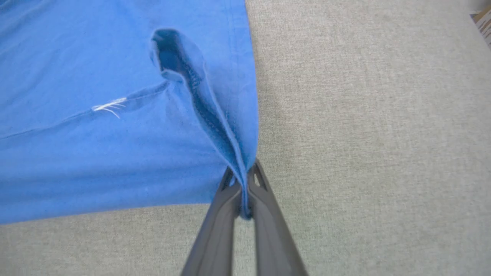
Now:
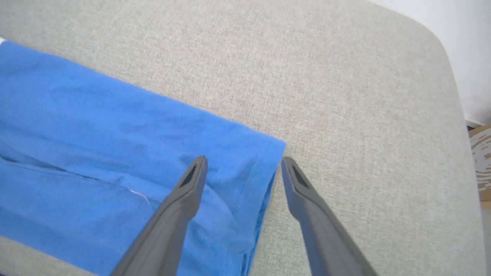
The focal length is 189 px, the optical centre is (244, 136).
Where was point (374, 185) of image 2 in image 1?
[388, 95]
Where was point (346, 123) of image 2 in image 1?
[335, 41]
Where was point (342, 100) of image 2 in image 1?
[322, 20]
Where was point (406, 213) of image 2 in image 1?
[433, 112]
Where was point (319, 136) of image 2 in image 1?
[310, 65]
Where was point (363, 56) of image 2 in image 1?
out of view
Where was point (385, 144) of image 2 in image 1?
[385, 49]
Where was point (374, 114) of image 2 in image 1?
[362, 23]
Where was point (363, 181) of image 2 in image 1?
[375, 95]
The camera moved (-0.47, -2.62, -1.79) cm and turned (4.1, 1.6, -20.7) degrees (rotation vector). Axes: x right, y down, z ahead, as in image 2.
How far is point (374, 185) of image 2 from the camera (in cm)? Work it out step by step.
In image 1: (388, 95)
Lens distortion: small
Without the rotation = (388, 95) rotated by (-4.1, -1.6, 20.7) degrees = (382, 160)
Shift in y = 160 - 185 = -25 px
Pixels from centre = 160 - 136 = 24 px
Depth = (focal length · move down - pixels from centre · move ahead) / shift = (189 · (-2.62) - 24 · (-1.79)) / (-25) = (-495.18 - (-42.96)) / (-25) = -452.22 / (-25) = 18.1 cm
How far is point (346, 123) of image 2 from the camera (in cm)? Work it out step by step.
In image 1: (335, 41)
Lens distortion: small
Without the rotation = (335, 41) rotated by (-4.1, -1.6, 20.7) degrees = (351, 94)
Shift in y = 94 - 123 = -29 px
Pixels from centre = 94 - 136 = -42 px
Depth = (focal length · move down - pixels from centre · move ahead) / shift = (189 · (-2.62) - (-42) · (-1.79)) / (-29) = (-495.18 - 75.18) / (-29) = -570.36 / (-29) = 19.7 cm
